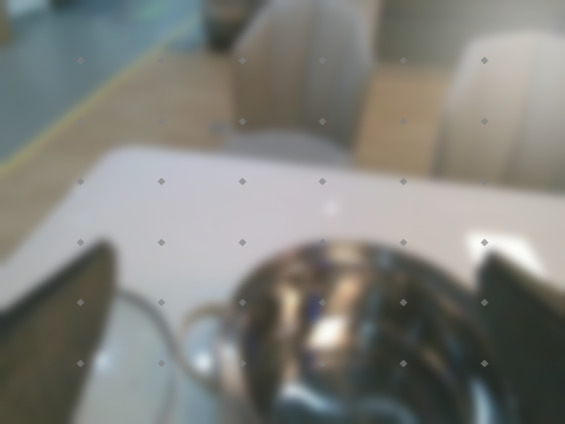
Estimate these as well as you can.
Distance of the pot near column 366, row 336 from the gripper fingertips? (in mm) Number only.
370
